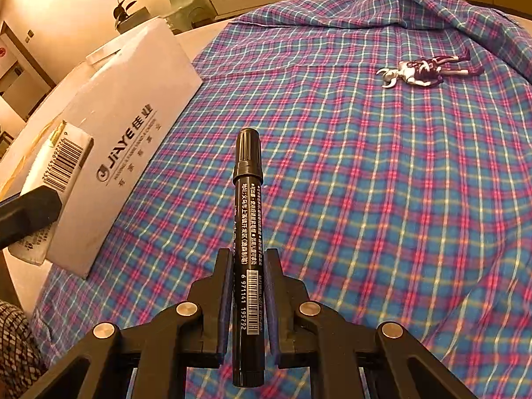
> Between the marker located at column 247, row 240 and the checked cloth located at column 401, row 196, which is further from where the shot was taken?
the checked cloth
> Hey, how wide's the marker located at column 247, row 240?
1.3 centimeters
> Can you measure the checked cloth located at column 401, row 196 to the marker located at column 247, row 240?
11.4 centimeters
